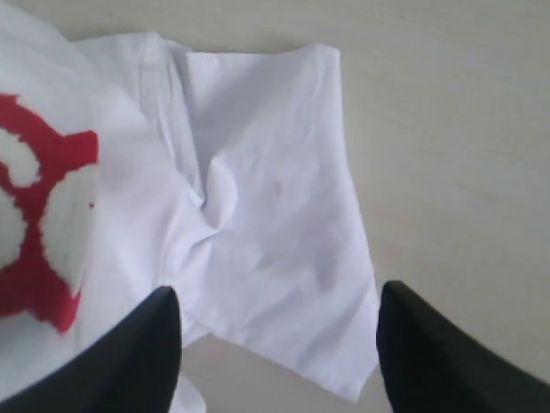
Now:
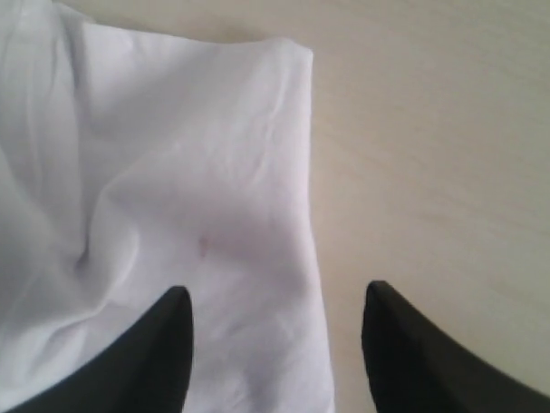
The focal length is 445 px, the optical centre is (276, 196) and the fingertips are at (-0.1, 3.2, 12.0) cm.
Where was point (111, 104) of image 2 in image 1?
[209, 104]
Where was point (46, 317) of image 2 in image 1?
[188, 236]
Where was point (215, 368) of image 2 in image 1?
[293, 264]
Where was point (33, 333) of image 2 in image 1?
[181, 245]
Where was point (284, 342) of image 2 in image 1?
[337, 243]
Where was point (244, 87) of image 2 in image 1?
[293, 81]
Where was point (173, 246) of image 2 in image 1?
[259, 190]
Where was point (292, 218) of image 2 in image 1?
[334, 163]
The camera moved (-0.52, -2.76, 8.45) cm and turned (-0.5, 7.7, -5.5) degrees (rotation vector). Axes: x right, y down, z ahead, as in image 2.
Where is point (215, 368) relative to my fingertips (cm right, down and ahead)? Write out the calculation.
Match in image 1: (293, 264)
Lens distortion: small
Without the rotation = (293, 264) rotated by (0.5, -7.7, 5.5) degrees = (227, 259)
Disparity in y = 259 - 368 = -109 px
Pixels from centre = 259 - 196 = 63 px
Depth = (focal length × move down - pixels from centre × move ahead) / disparity = (445 × (-2.76) - 63 × 8.45) / (-109) = (-1228.2 - 532.35) / (-109) = -1760.55 / (-109) = 16.2 cm
Right of the camera = (x - centre x) × depth / focal length = (215 - 276) × 16.2 / 445 = -2.2 cm
Down from the camera = (y - centre y) × depth / focal length = (368 - 196) × 16.2 / 445 = 6.3 cm
Offset = (right, down, depth) - fingertips = (-2.2, 6.3, 16.2) - (-0.1, 3.2, 12.0) = (-2.1, 3.1, 4.2) cm
Is that point where the fingertips would close? no
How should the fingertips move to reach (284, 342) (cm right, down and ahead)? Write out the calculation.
Match in image 1: (337, 243)
Lens distortion: small
Without the rotation = (337, 243) rotated by (0.5, -7.7, 5.5) degrees = (272, 241)
Disparity in y = 241 - 342 = -101 px
Pixels from centre = 241 - 196 = 45 px
Depth = (focal length × move down - pixels from centre × move ahead) / disparity = (445 × (-2.76) - 45 × 8.45) / (-101) = (-1228.2 - 380.25) / (-101) = -1608.45 / (-101) = 15.9 cm
Right of the camera = (x - centre x) × depth / focal length = (284 - 276) × 15.9 / 445 = 0.3 cm
Down from the camera = (y - centre y) × depth / focal length = (342 - 196) × 15.9 / 445 = 5.2 cm
Offset = (right, down, depth) - fingertips = (0.3, 5.2, 15.9) - (-0.1, 3.2, 12.0) = (0.4, 2.0, 3.9) cm
Is that point where the fingertips would close? no
